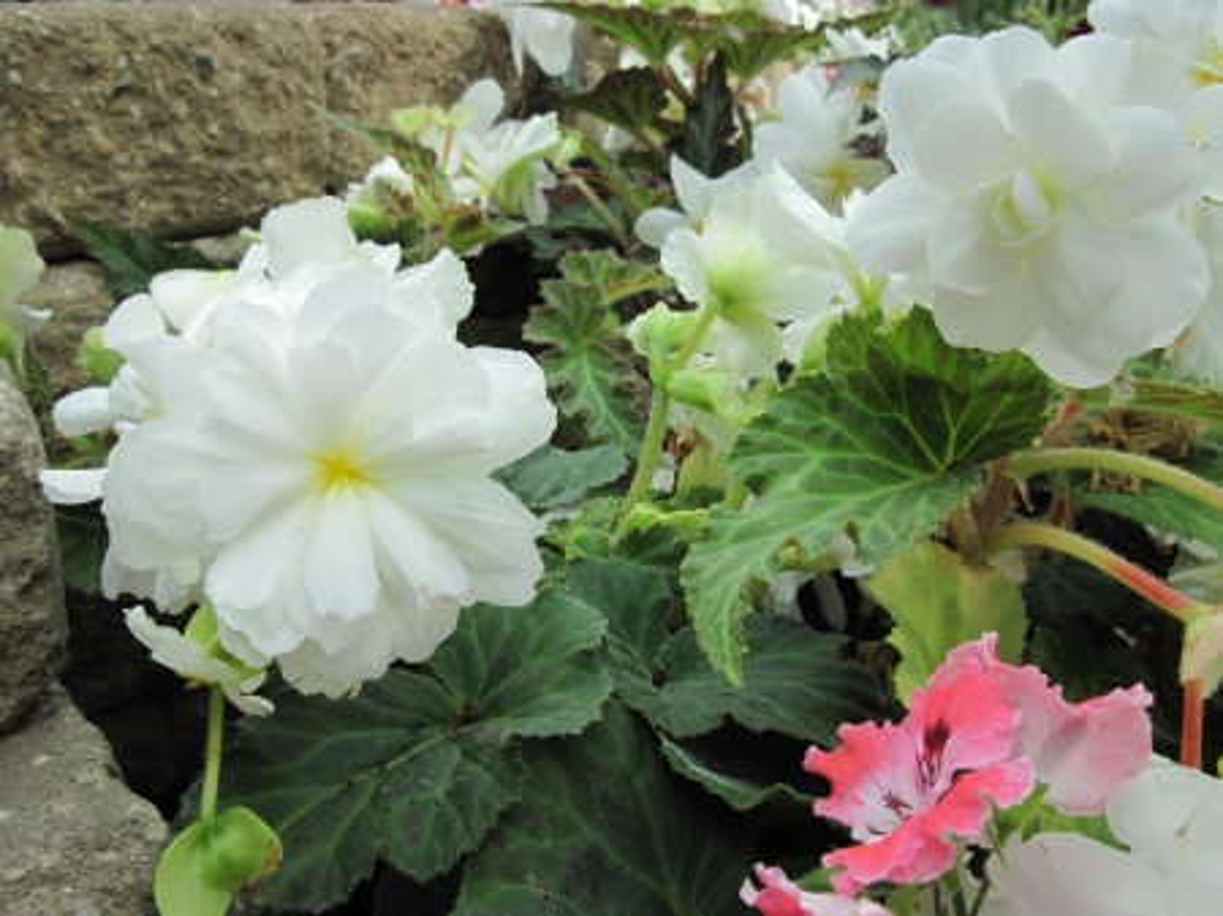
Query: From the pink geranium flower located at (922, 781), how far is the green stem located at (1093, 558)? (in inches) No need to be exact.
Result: My estimate is 4 inches.
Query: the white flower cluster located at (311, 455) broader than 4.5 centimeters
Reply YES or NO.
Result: YES
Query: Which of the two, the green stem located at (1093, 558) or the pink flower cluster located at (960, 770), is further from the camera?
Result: That's the green stem.
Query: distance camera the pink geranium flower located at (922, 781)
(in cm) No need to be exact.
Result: Its depth is about 33 centimeters.
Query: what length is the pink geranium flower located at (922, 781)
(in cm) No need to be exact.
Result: Maybe 5 centimeters.
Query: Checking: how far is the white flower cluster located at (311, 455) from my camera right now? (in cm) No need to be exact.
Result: 38 centimeters, roughly.
